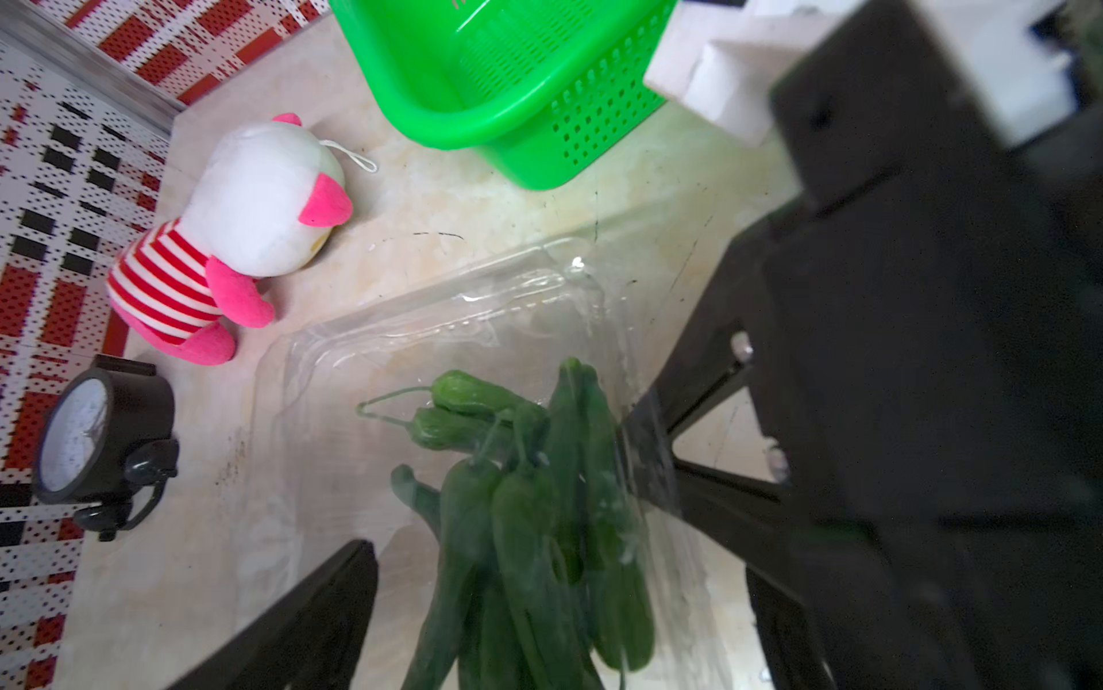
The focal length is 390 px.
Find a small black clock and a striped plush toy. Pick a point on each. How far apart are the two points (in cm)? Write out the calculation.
Small black clock: at (109, 449), depth ≈ 30.7 cm
Striped plush toy: at (270, 202), depth ≈ 26.7 cm
Gap across the image ≈ 23.2 cm
Depth gap = 30.7 - 26.7 = 4.0 cm
Distance = sqrt(gap across the image^2 + depth gap^2) = sqrt(23.2^2 + 4.0^2) = 23.5 cm
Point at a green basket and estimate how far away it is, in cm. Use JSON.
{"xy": [454, 53], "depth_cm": 33.4}
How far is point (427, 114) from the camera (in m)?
0.184
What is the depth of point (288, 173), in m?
0.271
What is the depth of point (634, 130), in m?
0.255
